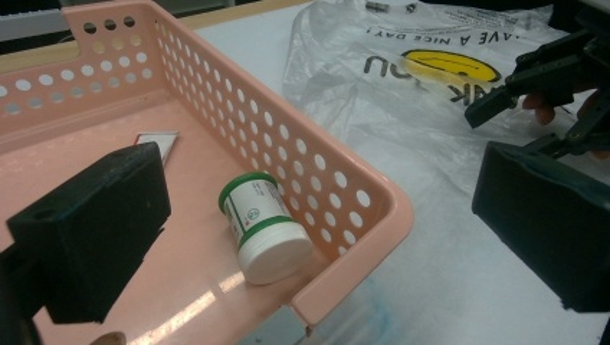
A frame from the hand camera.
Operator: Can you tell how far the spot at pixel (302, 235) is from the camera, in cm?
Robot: The depth is 17 centimetres.
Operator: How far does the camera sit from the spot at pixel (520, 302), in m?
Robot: Approximately 0.18 metres.
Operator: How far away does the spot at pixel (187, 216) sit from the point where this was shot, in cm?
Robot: Roughly 21 centimetres.
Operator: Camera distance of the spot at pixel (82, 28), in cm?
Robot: Looks like 25 centimetres.
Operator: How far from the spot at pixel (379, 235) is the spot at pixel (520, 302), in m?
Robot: Approximately 0.13 metres.
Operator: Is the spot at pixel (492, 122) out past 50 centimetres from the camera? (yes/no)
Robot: No.
